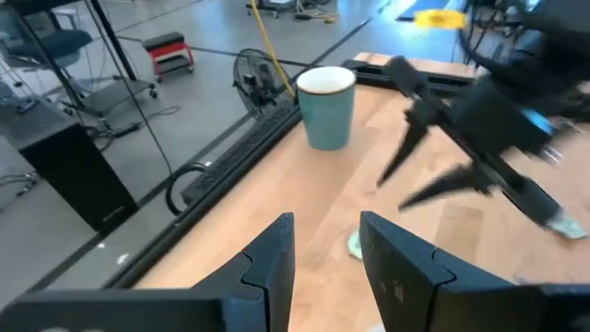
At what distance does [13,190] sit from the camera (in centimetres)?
188.5

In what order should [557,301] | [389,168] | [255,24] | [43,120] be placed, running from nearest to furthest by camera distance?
1. [557,301]
2. [389,168]
3. [43,120]
4. [255,24]

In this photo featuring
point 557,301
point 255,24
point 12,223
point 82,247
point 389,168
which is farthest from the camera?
point 255,24

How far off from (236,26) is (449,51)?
8.907 feet

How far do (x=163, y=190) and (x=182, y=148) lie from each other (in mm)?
410

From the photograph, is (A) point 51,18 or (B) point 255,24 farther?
(B) point 255,24

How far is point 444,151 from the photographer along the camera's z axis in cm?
48.7

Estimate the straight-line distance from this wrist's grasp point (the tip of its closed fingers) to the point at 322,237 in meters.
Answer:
0.287

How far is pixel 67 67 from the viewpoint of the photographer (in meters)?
2.705

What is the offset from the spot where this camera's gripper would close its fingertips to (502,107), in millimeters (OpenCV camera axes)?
(141, -64, 108)

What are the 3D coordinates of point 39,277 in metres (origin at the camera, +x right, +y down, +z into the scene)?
(-1.210, 0.506, 1.384)

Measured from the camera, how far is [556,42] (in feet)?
0.705

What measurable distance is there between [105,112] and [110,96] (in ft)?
0.683

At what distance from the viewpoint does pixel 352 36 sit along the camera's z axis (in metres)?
3.416

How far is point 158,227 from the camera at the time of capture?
5.034 ft

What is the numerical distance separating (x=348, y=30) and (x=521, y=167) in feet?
11.545

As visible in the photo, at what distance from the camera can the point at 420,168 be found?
1.519ft

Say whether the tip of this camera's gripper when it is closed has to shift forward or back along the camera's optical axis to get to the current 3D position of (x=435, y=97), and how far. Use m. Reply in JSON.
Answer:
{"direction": "forward", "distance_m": 0.155}

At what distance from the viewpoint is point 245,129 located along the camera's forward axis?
6.989ft

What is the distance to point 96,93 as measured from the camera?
8.374 ft

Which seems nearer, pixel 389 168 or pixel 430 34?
pixel 389 168

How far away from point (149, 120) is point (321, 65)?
5.377 ft

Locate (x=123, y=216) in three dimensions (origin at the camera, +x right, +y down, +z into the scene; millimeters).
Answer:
(-945, 256, 1606)

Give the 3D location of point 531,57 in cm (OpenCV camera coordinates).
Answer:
(17.7, -8.4, 22.4)

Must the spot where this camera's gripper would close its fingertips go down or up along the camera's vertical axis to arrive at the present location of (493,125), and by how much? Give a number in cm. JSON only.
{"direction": "up", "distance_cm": 5.2}

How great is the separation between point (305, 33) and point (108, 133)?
2.463 m

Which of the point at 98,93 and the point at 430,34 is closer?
the point at 98,93
